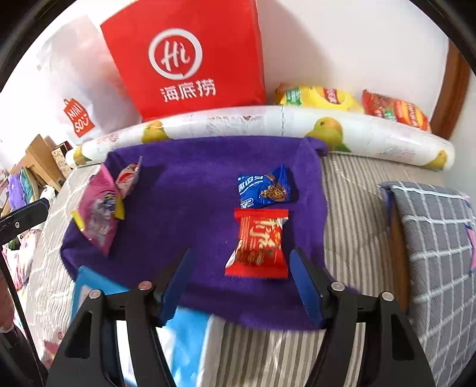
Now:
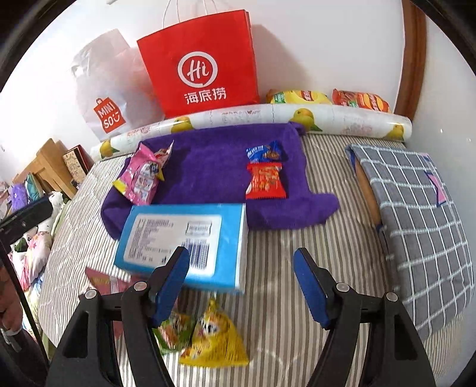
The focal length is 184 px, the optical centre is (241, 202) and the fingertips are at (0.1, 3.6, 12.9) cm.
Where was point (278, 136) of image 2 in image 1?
[288, 158]
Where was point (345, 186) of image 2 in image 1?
[374, 249]
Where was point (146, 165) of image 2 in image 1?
[99, 201]
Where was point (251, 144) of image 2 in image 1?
[248, 166]
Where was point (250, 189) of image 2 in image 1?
[233, 260]
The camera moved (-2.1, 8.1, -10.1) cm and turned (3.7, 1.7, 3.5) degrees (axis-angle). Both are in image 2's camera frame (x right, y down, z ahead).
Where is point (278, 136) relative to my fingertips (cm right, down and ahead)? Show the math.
In image 1: (288, 158)
Lens distortion: too large to triangulate
Depth by eye ≈ 32.5 cm
Right of the camera ≈ 7.0 cm
Down from the camera ≈ -12.4 cm
Offset = (right, down, depth) - fingertips = (7.0, -12.4, 32.5) - (0.1, 3.6, 12.9) = (6.9, -16.0, 19.6) cm
Between the fingers? no
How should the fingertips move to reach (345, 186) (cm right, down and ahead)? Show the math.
In image 1: (374, 249)
Lens distortion: too large to triangulate
Depth by eye ≈ 26.6 cm
Right of the camera ≈ 17.0 cm
Down from the camera ≈ -2.6 cm
Offset = (right, down, depth) - fingertips = (17.0, -2.6, 26.6) - (0.1, 3.6, 12.9) = (16.9, -6.2, 13.7) cm
Between the fingers? no
